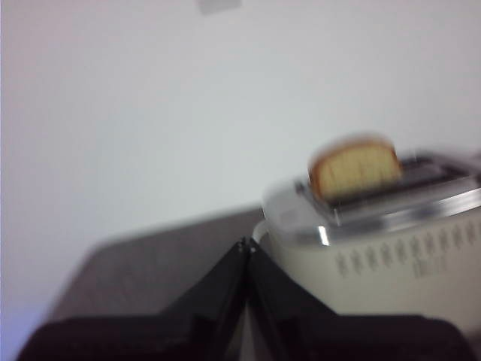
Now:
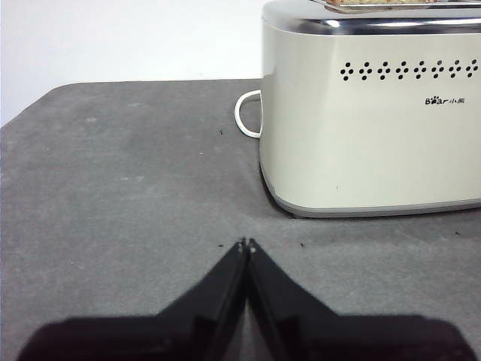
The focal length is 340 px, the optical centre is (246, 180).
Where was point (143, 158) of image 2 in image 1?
hidden
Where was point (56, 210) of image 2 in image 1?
out of view
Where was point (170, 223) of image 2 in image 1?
out of view
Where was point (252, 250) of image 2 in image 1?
on the gripper
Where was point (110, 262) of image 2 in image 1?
out of view
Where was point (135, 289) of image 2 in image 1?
out of view
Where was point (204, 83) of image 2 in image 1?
[222, 221]
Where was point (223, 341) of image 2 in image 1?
on the gripper
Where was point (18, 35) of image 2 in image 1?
[59, 215]
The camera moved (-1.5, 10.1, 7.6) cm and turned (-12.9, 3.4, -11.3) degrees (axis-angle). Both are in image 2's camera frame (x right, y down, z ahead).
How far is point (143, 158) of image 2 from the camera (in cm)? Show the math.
Match in image 1: hidden, so can't triangulate
Depth ≈ 44.1 cm
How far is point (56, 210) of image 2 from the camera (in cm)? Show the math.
Match in image 1: out of view, so can't triangulate
Depth ≈ 35.0 cm
